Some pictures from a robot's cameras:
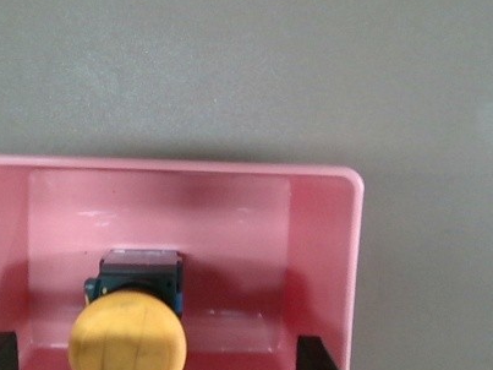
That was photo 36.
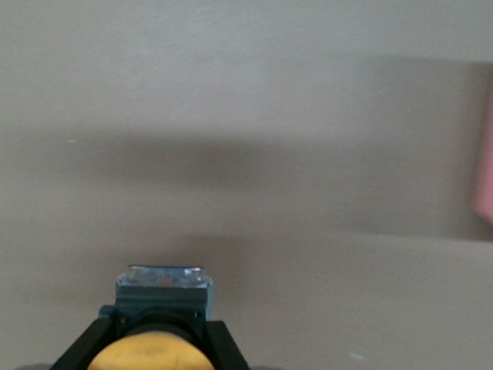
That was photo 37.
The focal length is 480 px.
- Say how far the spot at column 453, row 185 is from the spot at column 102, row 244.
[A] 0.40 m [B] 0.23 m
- [B] 0.23 m
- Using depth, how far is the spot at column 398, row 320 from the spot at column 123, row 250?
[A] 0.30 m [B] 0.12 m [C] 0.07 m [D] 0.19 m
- [D] 0.19 m
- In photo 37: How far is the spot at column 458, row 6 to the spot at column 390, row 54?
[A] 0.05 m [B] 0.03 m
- [A] 0.05 m
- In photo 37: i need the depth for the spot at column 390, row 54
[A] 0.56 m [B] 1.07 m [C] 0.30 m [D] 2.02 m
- [C] 0.30 m
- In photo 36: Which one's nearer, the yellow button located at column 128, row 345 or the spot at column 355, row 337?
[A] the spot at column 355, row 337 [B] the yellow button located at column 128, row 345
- [B] the yellow button located at column 128, row 345
